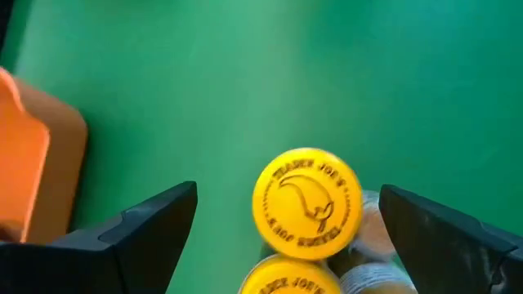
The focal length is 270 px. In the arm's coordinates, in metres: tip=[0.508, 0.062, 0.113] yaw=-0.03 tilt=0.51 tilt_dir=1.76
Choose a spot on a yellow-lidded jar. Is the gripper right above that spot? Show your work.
Yellow-lidded jar: at (308, 203)
Where the gripper would land: (289, 195)
Offset right in the picture ≈ 0.008 m
Offset up in the picture ≈ -0.004 m
Picture right, in the arm's axes = (cos(yaw), sin(yaw)) = (cos(-0.03), sin(-0.03)) = (1.000, -0.030)
Picture up, in the arm's axes = (-sin(yaw), cos(yaw)) = (0.030, 1.000)
Move = offset right * picture right + offset up * picture up = 0.008 * (1.000, -0.030) + (-0.004) * (0.030, 1.000) = (0.008, -0.004) m
Target = tip + move = (0.508, 0.062) + (0.008, -0.004) = (0.516, 0.058) m
Distance to move = sqrt(0.008^2 + (-0.004)^2) = 0.009 m
Lined up (within 0.02 m)? 0.009 < 0.02, so yes
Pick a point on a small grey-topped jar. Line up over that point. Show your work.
Small grey-topped jar: at (372, 277)
Where the gripper would land: (289, 195)
Offset right in the picture ≈ 0.044 m
Offset up in the picture ≈ -0.047 m
Picture right, in the arm's axes = (cos(yaw), sin(yaw)) = (cos(-0.03), sin(-0.03)) = (1.000, -0.030)
Picture up, in the arm's axes = (-sin(yaw), cos(yaw)) = (0.030, 1.000)
Move = offset right * picture right + offset up * picture up = 0.044 * (1.000, -0.030) + (-0.047) * (0.030, 1.000) = (0.043, -0.048) m
Target = tip + move = (0.508, 0.062) + (0.043, -0.048) = (0.551, 0.014) m
Distance to move = sqrt(0.043^2 + (-0.048)^2) = 0.064 m
Lined up before moving (within 0.02 m)? 0.064 >= 0.02, so no
